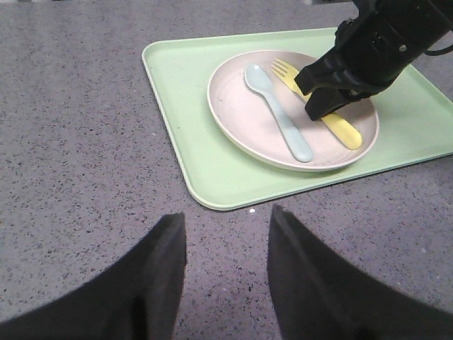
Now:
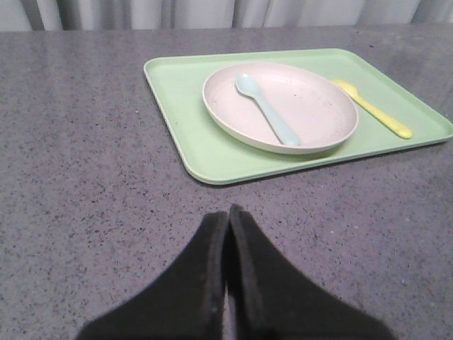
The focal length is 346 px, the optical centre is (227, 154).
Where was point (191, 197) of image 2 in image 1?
[194, 224]
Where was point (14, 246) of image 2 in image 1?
[5, 289]
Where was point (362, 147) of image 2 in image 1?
[380, 158]
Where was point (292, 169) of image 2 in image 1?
[303, 190]
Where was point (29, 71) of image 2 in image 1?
[15, 58]
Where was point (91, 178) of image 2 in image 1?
[86, 202]
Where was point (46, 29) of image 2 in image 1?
[32, 0]
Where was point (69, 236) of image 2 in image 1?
[63, 276]
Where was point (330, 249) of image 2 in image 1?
hidden
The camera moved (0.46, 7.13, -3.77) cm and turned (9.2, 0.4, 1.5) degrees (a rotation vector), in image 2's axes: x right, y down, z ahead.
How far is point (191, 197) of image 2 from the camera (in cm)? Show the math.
Same point in image 1: (194, 224)
Lens distortion: small
With the camera's turn undone = (194, 224) rotated by (-9.2, -0.4, -1.5) degrees = (193, 285)
Parallax in y = 285 − 197 = 88 px
Pixels from centre = 285 − 154 = 131 px
Depth = (focal length × move down − pixels from centre × move ahead) / parallax = (346 × 7.13 − 131 × (-3.77)) / 88 = (2466.98 − (-493.87)) / 88 = 2960.85 / 88 = 33.6 cm
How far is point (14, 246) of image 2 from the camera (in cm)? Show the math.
Same point in image 1: (5, 289)
Lens distortion: small
With the camera's turn undone = (5, 289) rotated by (-9.2, -0.4, -1.5) degrees = (-12, 365)
Parallax in y = 365 − 246 = 119 px
Pixels from centre = 365 − 154 = 211 px
Depth = (focal length × move down − pixels from centre × move ahead) / parallax = (346 × 7.13 − 211 × (-3.77)) / 119 = (2466.98 − (-795.47)) / 119 = 3262.45 / 119 = 27.4 cm
